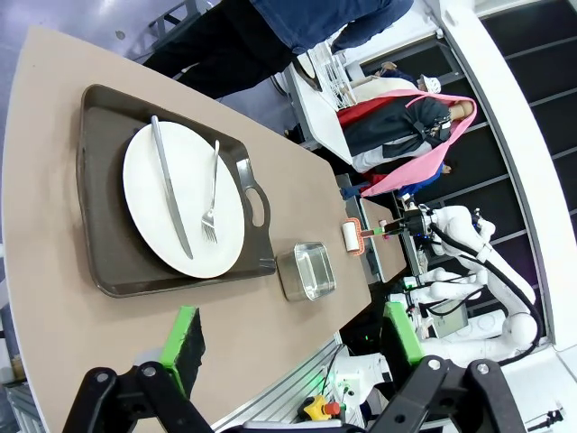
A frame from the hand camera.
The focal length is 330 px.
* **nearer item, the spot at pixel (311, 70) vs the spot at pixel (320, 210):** spot at pixel (320, 210)
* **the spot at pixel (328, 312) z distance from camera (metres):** 0.85
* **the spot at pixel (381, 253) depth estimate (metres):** 2.18
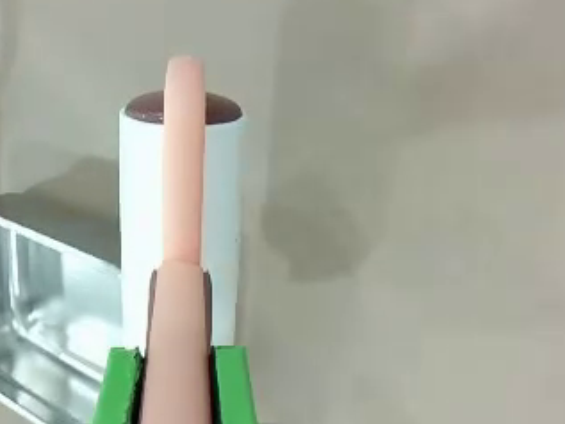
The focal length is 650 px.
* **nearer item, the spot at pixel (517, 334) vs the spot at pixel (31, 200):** spot at pixel (517, 334)
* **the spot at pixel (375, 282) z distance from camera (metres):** 0.28
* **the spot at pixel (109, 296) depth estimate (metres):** 0.37
